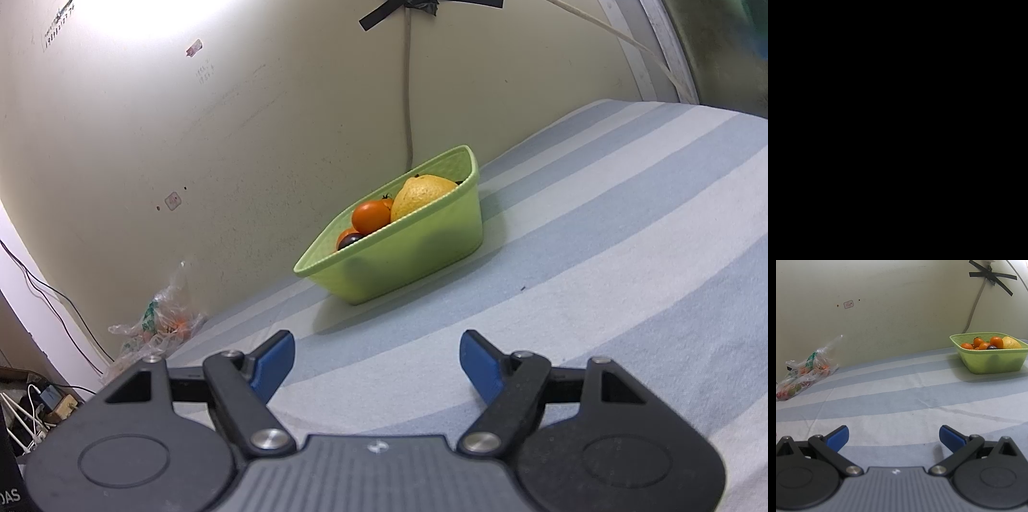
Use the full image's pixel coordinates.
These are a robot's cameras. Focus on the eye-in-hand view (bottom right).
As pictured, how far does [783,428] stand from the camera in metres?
0.239

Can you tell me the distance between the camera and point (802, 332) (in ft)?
1.457

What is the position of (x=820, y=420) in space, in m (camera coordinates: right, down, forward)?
(-0.159, 0.066, 0.244)

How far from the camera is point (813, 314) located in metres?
0.414

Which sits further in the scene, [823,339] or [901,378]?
[823,339]

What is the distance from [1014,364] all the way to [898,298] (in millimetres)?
377

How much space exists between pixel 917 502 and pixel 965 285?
0.544 metres

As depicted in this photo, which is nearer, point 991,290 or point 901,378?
point 901,378

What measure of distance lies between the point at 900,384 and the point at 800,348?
1.572ft

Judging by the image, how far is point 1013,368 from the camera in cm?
23.9

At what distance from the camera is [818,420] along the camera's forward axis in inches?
9.60

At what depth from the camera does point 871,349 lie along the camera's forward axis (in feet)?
1.620

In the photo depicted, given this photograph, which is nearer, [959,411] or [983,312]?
[959,411]

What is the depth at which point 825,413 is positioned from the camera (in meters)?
0.261

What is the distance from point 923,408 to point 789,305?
626 mm

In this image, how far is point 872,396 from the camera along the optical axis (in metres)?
0.279

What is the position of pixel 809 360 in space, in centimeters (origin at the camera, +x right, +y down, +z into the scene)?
(-33.5, -9.6, 44.3)
